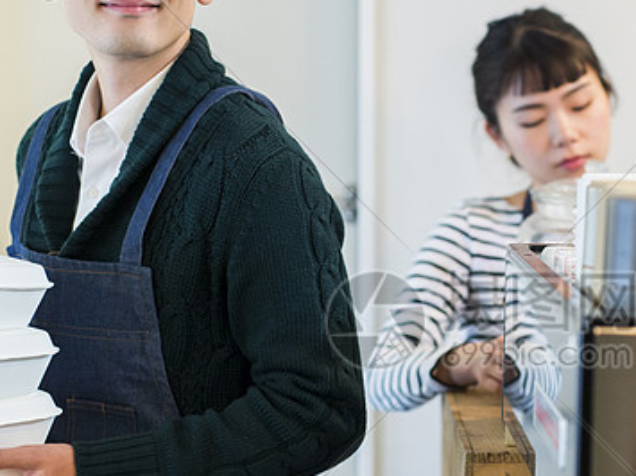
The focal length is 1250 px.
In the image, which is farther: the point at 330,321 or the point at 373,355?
the point at 373,355

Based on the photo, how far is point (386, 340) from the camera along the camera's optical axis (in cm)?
212

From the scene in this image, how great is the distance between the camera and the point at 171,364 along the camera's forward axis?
4.39ft

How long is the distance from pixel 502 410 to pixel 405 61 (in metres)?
0.97

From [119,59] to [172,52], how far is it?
6cm

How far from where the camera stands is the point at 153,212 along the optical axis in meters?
1.34

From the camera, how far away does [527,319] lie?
96cm

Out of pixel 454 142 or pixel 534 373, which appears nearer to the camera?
pixel 534 373

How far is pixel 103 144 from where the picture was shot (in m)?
1.44

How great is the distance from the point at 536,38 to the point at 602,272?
1291 mm

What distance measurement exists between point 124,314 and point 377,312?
113cm

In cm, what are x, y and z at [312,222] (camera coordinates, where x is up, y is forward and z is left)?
(2, 132, 0)

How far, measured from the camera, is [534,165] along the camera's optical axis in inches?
77.2

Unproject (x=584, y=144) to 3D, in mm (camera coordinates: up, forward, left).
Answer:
(148, 1925, -415)

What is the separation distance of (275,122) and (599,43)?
1134 mm

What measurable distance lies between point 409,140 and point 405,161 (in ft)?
0.13

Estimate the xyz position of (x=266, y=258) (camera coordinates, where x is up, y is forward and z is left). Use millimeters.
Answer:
(-22, 1290, 52)

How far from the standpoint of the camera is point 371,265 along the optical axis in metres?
2.37

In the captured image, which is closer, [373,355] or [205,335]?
[205,335]

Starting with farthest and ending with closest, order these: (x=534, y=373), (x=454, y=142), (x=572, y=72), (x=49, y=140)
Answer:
1. (x=454, y=142)
2. (x=572, y=72)
3. (x=49, y=140)
4. (x=534, y=373)

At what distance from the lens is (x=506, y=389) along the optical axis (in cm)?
117

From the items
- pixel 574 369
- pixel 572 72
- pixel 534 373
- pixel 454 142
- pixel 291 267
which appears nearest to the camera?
pixel 574 369

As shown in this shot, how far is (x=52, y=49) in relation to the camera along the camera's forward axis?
2450 millimetres
